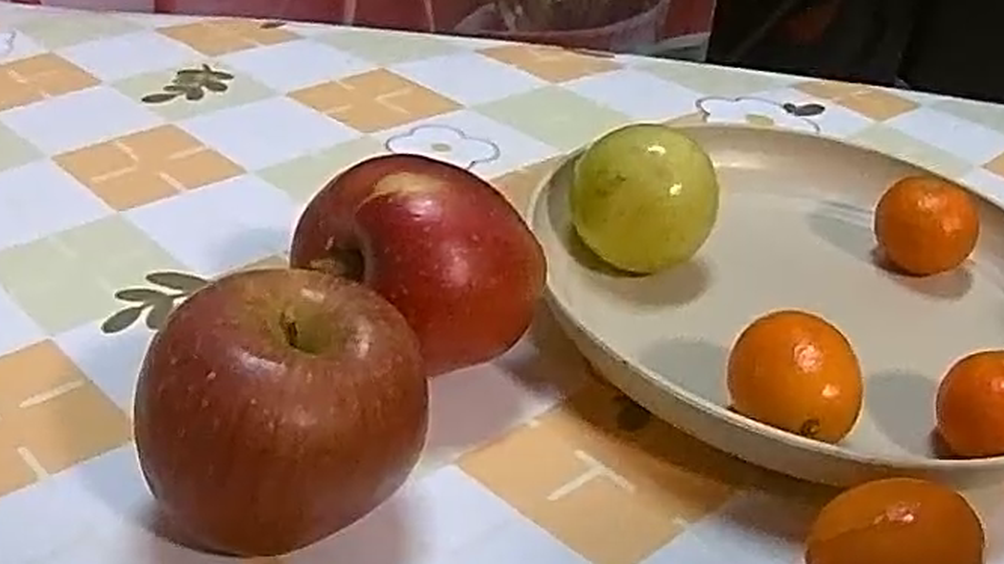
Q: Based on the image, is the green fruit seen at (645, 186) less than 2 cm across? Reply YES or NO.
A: NO.
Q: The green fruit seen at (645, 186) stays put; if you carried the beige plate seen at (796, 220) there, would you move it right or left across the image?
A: Left.
